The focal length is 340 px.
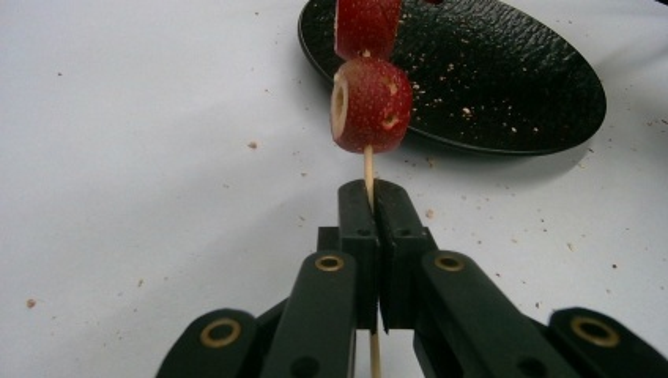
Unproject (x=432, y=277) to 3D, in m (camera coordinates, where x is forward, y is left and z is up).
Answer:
(0.063, -0.018, -0.016)

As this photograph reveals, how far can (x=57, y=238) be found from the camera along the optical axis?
13.6 cm

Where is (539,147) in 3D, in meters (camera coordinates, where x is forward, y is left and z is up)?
(0.181, -0.109, 0.022)

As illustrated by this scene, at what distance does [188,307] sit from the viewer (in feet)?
0.416

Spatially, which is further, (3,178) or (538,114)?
(538,114)

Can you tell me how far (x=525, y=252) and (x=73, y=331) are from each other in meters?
0.188

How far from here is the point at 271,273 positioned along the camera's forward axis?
0.459 ft

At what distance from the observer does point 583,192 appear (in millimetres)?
195

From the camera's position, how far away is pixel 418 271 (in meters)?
0.068

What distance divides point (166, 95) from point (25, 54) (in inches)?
3.50

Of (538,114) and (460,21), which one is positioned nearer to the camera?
(538,114)

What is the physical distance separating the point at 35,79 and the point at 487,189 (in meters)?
0.257

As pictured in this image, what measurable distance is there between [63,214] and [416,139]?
0.177 metres

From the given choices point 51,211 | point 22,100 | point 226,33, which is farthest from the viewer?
point 226,33

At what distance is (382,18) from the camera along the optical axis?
98 mm

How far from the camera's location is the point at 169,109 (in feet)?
0.620

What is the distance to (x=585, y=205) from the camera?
0.620 ft
